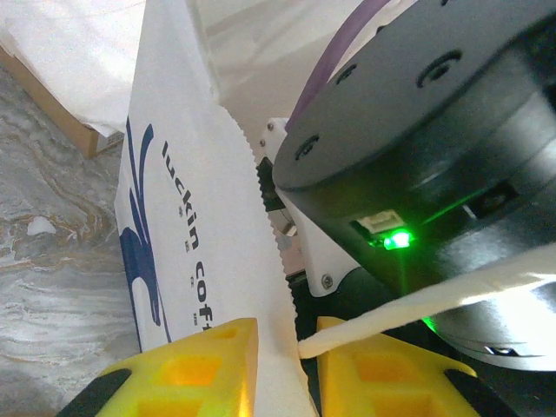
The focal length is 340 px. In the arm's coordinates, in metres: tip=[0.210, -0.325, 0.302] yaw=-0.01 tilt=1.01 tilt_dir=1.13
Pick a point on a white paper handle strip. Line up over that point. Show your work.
White paper handle strip: at (510, 275)
Going straight down, the gripper lands at: (287, 337)
Offset right in the picture ≈ 0.000 m
Offset up in the picture ≈ 0.005 m
Picture right, in the arm's axes = (cos(yaw), sin(yaw)) = (cos(-0.01), sin(-0.01)) = (1.000, -0.010)
Picture up, in the arm's axes = (-sin(yaw), cos(yaw)) = (0.010, 1.000)
Move = offset right × picture right + offset up × picture up = 0.000 × (1.000, -0.010) + 0.005 × (0.010, 1.000) = (0.000, 0.005) m
New position = tip + move = (0.210, -0.325) + (0.000, 0.005) = (0.210, -0.320) m
Distance to move = √(0.000² + 0.005²) = 0.005 m
Lined up before moving (within 0.02 m)? 0.005 < 0.02, so yes
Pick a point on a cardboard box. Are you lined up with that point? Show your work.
Cardboard box: at (88, 139)
Going straight down, the gripper lands at: (287, 337)
Offset right in the picture ≈ -0.067 m
Offset up in the picture ≈ 0.186 m
Picture right, in the arm's axes = (cos(yaw), sin(yaw)) = (cos(-0.01), sin(-0.01)) = (1.000, -0.010)
Picture up, in the arm's axes = (-sin(yaw), cos(yaw)) = (0.010, 1.000)
Move = offset right × picture right + offset up × picture up = -0.067 × (1.000, -0.010) + 0.186 × (0.010, 1.000) = (-0.065, 0.187) m
New position = tip + move = (0.210, -0.325) + (-0.065, 0.187) = (0.145, -0.138) m
Distance to move = √((-0.065)² + 0.187²) = 0.198 m
Lined up (within 0.02 m)? 0.198 ≥ 0.02, so no
